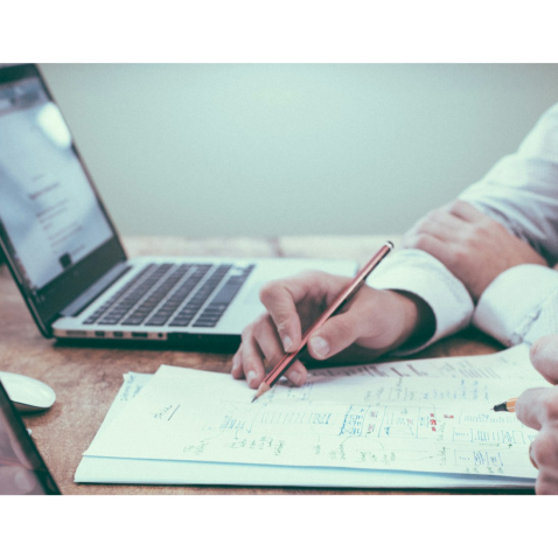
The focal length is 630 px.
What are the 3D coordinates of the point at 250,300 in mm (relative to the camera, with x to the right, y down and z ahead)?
(-32, 24, 710)

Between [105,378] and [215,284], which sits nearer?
[105,378]

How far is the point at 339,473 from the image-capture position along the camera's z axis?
1.33 ft

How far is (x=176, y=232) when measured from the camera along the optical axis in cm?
220

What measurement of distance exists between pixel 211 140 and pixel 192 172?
127mm

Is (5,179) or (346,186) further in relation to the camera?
(346,186)

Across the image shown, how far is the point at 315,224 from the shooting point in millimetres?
2210

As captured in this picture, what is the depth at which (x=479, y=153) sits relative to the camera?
2.15m

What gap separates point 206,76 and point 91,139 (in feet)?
1.46

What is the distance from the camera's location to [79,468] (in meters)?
0.42

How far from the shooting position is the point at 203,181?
2170 millimetres

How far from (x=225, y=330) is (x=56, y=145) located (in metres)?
0.37

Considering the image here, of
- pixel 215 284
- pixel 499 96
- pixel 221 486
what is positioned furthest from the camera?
pixel 499 96

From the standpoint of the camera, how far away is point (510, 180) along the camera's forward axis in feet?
2.90

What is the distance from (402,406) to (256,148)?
1760 millimetres

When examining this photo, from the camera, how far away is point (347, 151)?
2.16 metres

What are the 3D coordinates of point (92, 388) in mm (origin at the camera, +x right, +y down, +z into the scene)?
(-165, 97, 555)

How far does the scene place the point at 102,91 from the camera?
210 cm

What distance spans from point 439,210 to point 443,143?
141 centimetres

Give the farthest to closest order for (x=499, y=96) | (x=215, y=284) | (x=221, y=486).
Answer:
(x=499, y=96), (x=215, y=284), (x=221, y=486)

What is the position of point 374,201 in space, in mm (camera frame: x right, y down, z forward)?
(330, -270, 2186)

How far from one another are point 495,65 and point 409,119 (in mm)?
314

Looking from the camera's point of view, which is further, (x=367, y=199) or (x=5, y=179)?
(x=367, y=199)
